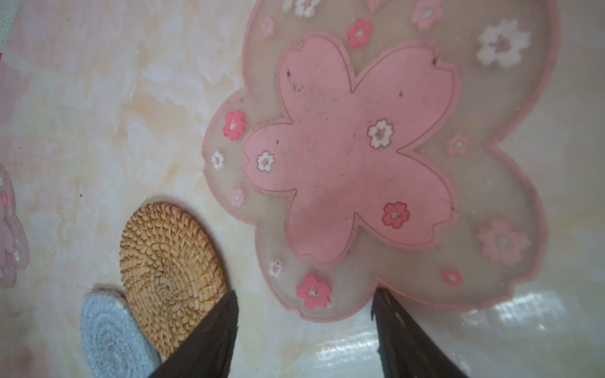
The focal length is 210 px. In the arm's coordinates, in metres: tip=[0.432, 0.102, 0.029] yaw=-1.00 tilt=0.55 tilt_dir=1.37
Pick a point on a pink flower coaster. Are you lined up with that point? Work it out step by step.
Pink flower coaster: pixel (343, 157)
Where the gripper would land: (314, 282)
Error right in the image ≈ 0.015 m
Error up in the image ≈ 0.060 m
Image right, in the arm's axes = (cos(yaw), sin(yaw)) = (cos(-1.00), sin(-1.00)) = (0.540, -0.841)
Image up, in the arm's axes = (-sin(yaw), cos(yaw)) = (0.841, 0.540)
Move = error right × image right + error up × image up = 0.015 × (0.540, -0.841) + 0.060 × (0.841, 0.540) = (0.059, 0.020) m
Target = tip + move = (0.432, 0.102) + (0.059, 0.020) = (0.491, 0.122) m
Distance to move = √(0.059² + 0.020²) = 0.062 m
Lined up (within 0.02 m)? 0.062 ≥ 0.02, so no
